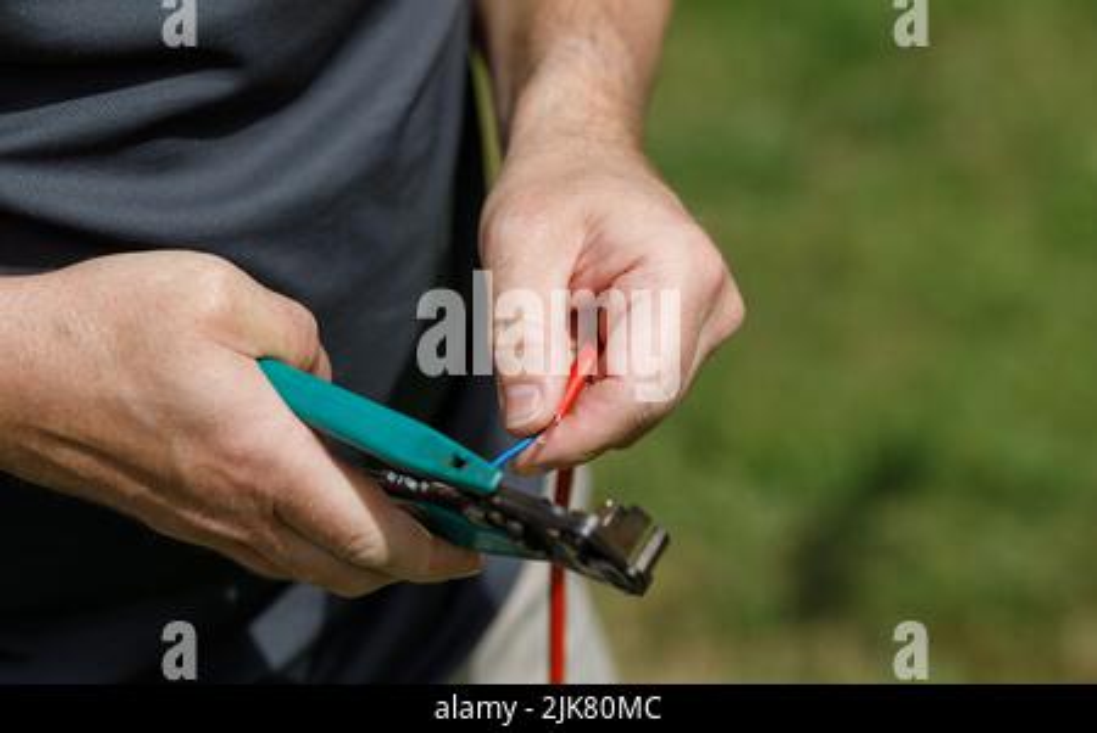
- depth from camera for the wire cutter
- About 35.0 inches from the camera.
- What's the distance from my viewpoint to the spot at x=225, y=378?
- 35.6 inches or so.
- Is the separation between the spot at x=149, y=602 and the camera under 20 inches? Reply YES or NO.
- NO
- Estimate the camera's range to the spot at x=247, y=366.
- I'd estimate 35.8 inches.
- Work out how far the spot at x=296, y=237 is from the camera's viewpoint.
- It's 39.4 inches away.
- Estimate the distance that separates the spot at x=247, y=366 and the wire cutter at x=474, y=490.
- That's roughly 3.4 inches.
